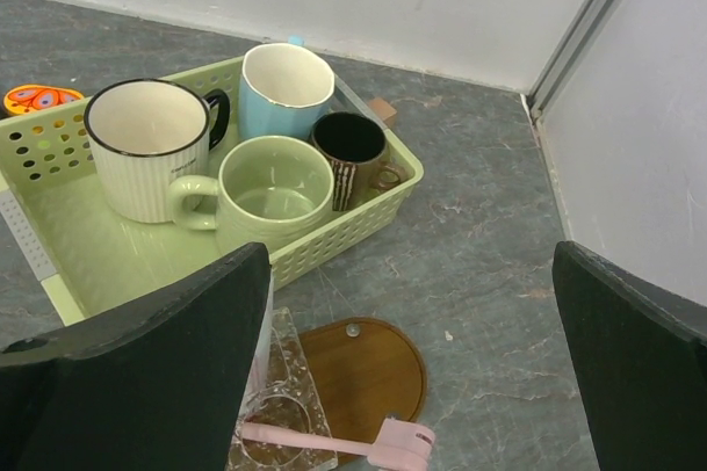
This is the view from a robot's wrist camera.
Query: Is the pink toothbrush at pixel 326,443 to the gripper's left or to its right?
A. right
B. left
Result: B.
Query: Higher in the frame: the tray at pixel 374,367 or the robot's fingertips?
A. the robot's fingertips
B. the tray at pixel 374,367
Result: A.
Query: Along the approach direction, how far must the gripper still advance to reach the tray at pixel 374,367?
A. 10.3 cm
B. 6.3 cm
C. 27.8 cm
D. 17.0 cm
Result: B.
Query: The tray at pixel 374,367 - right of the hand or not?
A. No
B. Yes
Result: A.
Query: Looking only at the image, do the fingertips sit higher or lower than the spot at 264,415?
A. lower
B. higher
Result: B.
